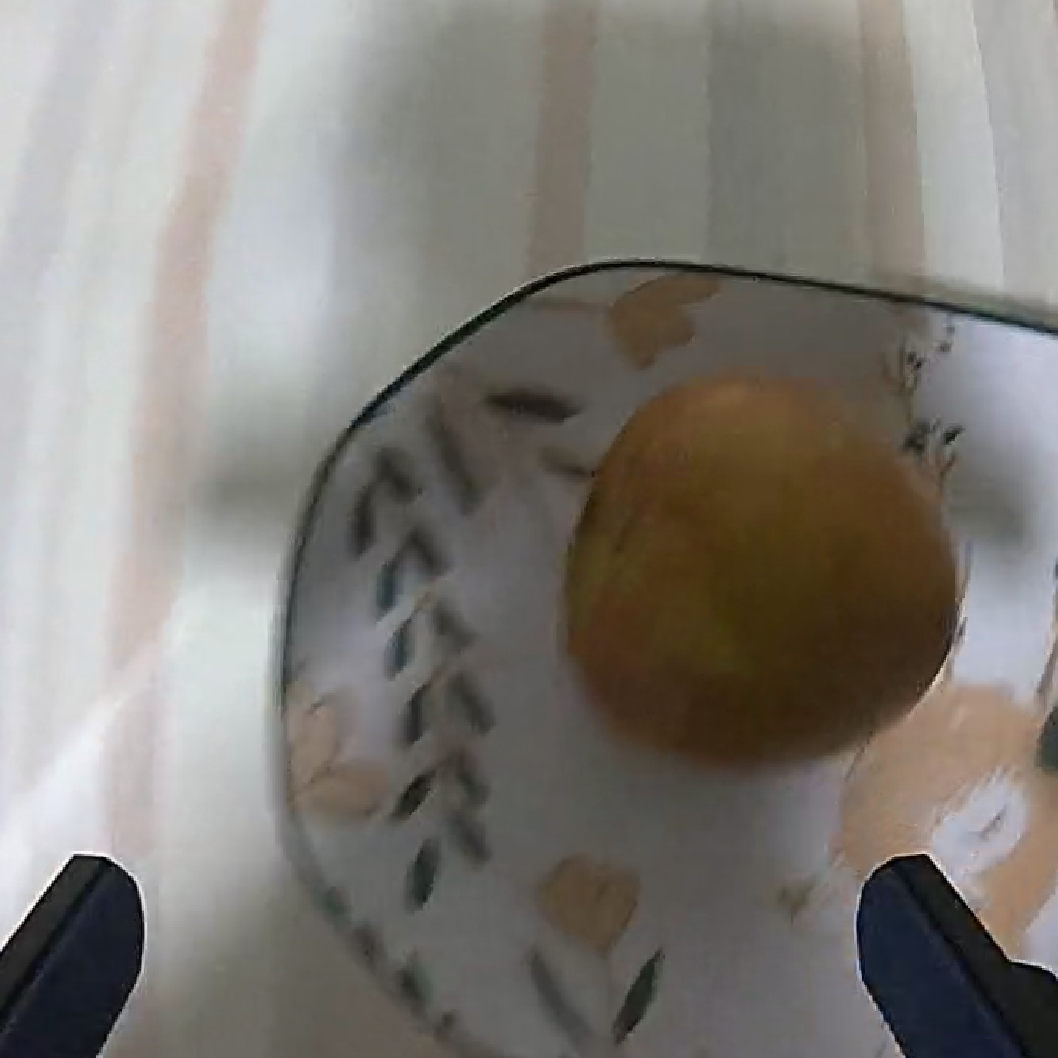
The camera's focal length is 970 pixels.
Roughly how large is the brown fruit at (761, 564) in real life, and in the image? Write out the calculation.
Actual size ≈ 5.9 cm
Edge pixels: (761, 379), (761, 763)
Size in the image = 763 - 379 = 384 px
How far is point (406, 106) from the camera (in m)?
0.206
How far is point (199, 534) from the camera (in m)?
0.203
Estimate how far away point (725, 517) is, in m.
0.133
